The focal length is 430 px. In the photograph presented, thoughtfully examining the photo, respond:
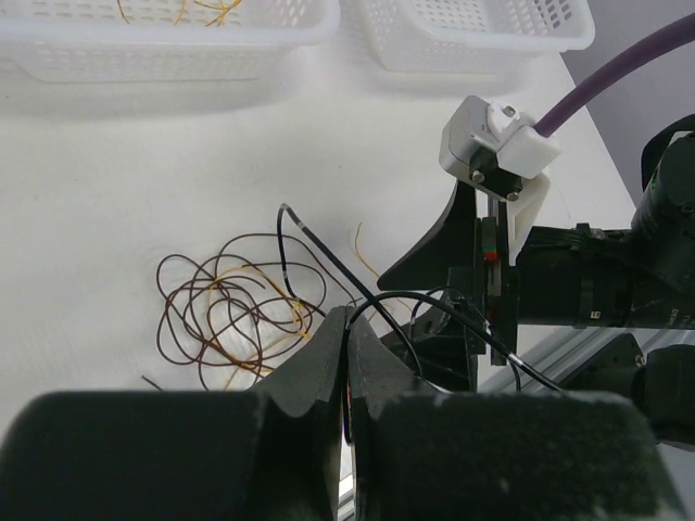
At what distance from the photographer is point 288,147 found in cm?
40.6

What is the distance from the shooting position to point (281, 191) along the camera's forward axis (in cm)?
39.3

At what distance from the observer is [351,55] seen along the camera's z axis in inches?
18.07

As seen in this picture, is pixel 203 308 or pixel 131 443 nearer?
pixel 131 443

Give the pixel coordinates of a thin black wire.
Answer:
[392,295]

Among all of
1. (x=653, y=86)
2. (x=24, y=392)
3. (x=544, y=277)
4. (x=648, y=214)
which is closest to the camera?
(x=648, y=214)

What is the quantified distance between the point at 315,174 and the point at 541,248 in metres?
0.24

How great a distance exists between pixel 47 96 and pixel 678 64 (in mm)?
721

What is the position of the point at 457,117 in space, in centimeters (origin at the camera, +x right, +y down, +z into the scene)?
(5.0, -6.9, 19.6)

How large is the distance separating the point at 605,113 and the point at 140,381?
70.7cm

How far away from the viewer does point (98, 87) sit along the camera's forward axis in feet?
1.14

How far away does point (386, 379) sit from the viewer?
0.275 ft

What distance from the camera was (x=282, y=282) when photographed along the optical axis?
1.227 ft

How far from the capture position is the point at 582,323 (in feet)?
0.77

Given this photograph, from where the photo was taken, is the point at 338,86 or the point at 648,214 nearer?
the point at 648,214

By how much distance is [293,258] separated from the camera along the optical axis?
0.38 m

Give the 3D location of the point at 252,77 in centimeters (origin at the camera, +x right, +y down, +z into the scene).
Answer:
(-9.2, -17.9, 39.9)

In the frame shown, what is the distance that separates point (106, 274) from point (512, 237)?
0.943 feet
